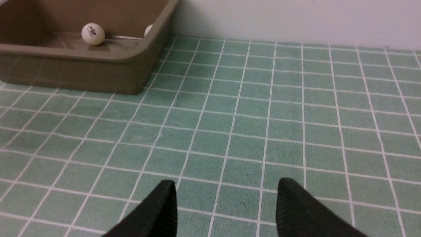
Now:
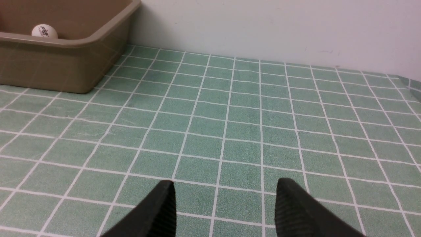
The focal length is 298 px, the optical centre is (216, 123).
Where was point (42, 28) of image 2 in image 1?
[90, 28]
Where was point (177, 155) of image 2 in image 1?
[222, 157]
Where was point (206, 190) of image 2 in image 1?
[251, 193]
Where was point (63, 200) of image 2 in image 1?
[129, 204]
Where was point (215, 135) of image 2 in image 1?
[257, 135]
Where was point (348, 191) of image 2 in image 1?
[390, 194]
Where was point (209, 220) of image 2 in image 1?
[255, 223]
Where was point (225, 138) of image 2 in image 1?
[267, 138]
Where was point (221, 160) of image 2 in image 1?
[265, 162]
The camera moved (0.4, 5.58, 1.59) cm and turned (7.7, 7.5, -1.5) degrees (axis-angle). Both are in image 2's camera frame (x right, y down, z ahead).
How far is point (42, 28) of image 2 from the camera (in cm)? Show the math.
In image 1: (90, 28)
Lens distortion: small
Corrected for the turn = (90, 28) rotated by (-7.7, -7.5, 1.5) degrees = (49, 62)
Parallax in y = 62 - 28 = 34 px
Pixels from centre = 62 - 123 = -61 px
Depth = (focal length * move down - pixels from centre * move ahead) / parallax = (298 * 5.58 - (-61) * 1.59) / 34 = (1662.84 - (-96.99)) / 34 = 1759.83 / 34 = 51.8 cm
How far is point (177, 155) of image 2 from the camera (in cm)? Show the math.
In image 1: (222, 157)
Lens distortion: small
Corrected for the turn = (222, 157) rotated by (-7.7, -7.5, 1.5) degrees = (181, 198)
Parallax in y = 198 - 155 = 43 px
Pixels from centre = 198 - 123 = 75 px
Depth = (focal length * move down - pixels from centre * move ahead) / parallax = (298 * 5.58 - 75 * 1.59) / 43 = (1662.84 - 119.25) / 43 = 1543.59 / 43 = 35.9 cm
